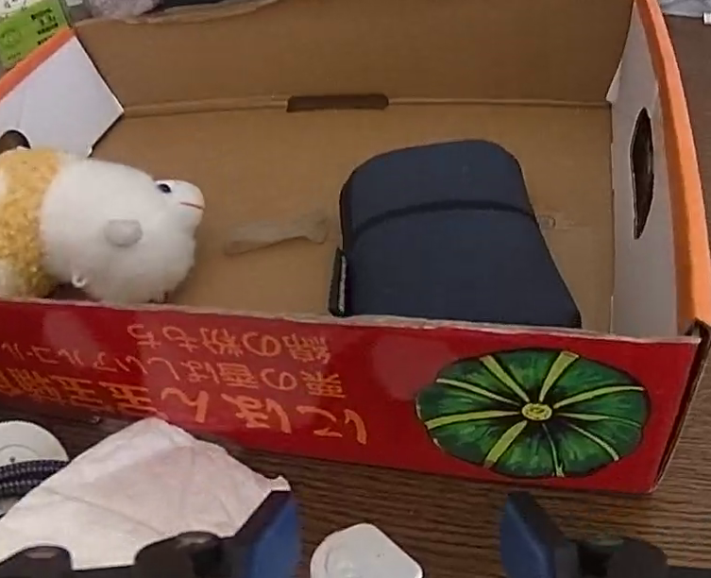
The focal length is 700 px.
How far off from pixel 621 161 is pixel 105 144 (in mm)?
295

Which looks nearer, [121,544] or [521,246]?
[121,544]

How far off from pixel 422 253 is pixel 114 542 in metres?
0.126

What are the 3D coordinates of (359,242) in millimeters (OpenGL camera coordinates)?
(1, 16, -238)

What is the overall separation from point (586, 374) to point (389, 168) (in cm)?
14.2

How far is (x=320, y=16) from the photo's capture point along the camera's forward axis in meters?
0.350

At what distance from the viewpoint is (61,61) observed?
37.9 centimetres

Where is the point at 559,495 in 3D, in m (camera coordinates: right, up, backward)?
(0.060, -0.061, -0.195)

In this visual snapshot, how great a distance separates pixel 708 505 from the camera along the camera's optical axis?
0.182 meters

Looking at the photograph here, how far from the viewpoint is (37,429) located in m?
0.220

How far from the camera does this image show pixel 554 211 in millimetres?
288

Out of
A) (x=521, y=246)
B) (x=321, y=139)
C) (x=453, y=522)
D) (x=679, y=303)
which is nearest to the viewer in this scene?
(x=679, y=303)

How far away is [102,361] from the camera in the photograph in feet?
0.667

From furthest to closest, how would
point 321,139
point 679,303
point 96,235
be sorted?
point 321,139
point 96,235
point 679,303

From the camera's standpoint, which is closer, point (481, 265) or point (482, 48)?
point (481, 265)

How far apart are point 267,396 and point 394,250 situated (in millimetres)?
64

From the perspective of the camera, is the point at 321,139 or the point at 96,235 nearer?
the point at 96,235

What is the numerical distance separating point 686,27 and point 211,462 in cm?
40.4

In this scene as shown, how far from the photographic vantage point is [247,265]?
0.295 meters

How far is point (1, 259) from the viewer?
269 mm

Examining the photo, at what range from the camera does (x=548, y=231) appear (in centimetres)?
28.0

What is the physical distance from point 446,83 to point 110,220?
19.1 centimetres

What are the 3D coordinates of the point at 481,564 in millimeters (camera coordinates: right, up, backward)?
(35, -77, -184)
